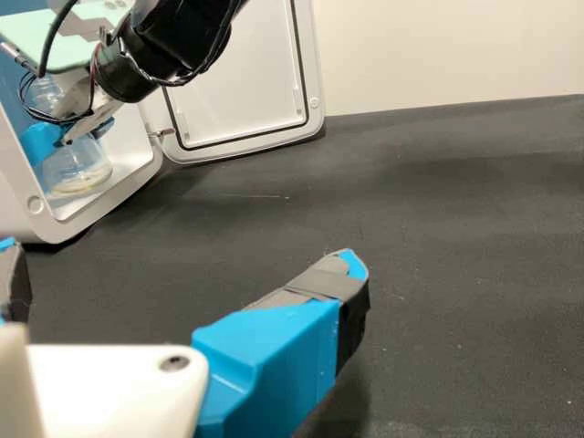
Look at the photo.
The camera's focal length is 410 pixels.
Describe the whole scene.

A dark, matte surface fills most of the view, with a pale wall behind it. At the upper left, a white cabinet-like unit stands with its door open, and a black robotic arm part with cables reaches in near a clear glass container. In the foreground are blue and dark grey gripper fingers, along with a blurry white part.

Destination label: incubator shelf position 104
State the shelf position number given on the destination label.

The shelf position is 104.

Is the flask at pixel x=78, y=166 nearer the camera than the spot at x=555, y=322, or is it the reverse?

The spot at x=555, y=322.

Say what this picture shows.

A robot's blue and grey gripper is held over a dark surface while another arm reaches into an open white unit holding a clear glass container.

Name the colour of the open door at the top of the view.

The open door is white.

